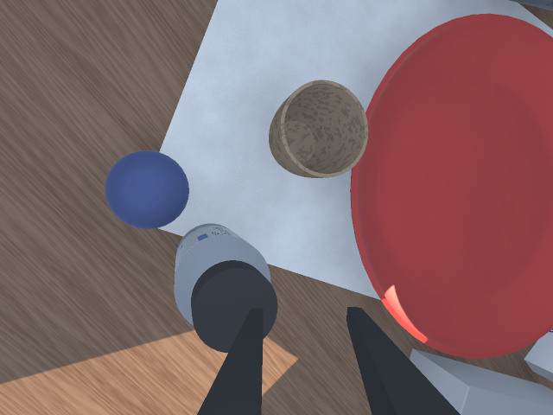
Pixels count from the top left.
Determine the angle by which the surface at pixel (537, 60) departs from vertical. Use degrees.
51°

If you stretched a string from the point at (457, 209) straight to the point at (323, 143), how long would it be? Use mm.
128 mm

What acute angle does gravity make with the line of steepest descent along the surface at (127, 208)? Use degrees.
52°

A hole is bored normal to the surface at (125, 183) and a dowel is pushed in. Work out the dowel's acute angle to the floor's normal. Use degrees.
26°

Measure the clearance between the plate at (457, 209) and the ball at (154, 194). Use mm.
98 mm

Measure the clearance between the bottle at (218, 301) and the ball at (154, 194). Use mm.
12 mm

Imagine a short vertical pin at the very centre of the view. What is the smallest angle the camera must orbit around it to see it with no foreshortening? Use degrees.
73°

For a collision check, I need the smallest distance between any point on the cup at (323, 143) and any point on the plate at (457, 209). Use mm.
5 mm

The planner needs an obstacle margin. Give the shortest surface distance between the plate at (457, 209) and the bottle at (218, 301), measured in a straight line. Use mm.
68 mm

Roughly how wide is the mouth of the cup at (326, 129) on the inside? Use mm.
48 mm

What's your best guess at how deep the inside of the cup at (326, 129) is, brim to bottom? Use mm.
49 mm

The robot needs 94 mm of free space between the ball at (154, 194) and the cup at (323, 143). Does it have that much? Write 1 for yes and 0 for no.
0

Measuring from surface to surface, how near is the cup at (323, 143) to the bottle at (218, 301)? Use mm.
47 mm

